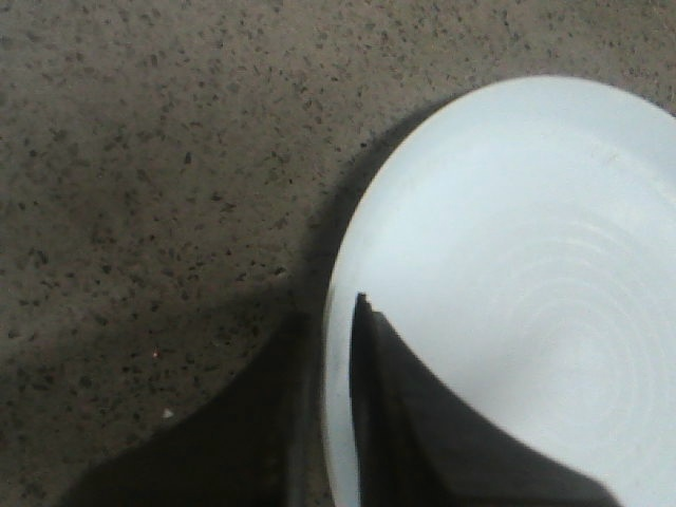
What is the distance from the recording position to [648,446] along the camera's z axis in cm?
17.1

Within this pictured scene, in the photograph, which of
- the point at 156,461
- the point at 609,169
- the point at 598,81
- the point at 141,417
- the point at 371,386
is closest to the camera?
the point at 156,461

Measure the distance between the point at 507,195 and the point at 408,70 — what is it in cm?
5.6

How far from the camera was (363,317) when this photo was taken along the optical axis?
12.6cm

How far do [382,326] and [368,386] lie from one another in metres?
0.016

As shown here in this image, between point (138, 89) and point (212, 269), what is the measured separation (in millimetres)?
58

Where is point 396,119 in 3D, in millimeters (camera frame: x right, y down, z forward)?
(20, -37, 176)

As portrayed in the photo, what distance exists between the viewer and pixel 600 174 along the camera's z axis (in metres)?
0.186

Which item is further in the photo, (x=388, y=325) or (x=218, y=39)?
(x=218, y=39)

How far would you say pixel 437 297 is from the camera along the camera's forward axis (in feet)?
0.525

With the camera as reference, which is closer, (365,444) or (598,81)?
(365,444)

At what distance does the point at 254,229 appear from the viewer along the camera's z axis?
0.152 m

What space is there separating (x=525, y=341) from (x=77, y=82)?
0.510ft

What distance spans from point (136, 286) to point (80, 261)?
1.5 cm

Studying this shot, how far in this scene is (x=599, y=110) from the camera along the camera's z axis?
178 millimetres

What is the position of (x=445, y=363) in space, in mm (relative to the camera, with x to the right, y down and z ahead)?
(32, 40, 156)

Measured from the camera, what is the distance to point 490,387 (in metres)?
0.159

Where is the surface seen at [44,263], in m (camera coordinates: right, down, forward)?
(-0.076, 0.009, 0.134)

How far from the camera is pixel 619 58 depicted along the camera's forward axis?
215 mm

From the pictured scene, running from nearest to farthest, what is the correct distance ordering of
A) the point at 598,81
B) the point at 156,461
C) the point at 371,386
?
the point at 156,461, the point at 371,386, the point at 598,81

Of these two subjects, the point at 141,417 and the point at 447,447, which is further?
the point at 141,417

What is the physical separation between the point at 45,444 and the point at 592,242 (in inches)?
6.94

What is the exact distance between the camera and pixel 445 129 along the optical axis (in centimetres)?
16.0
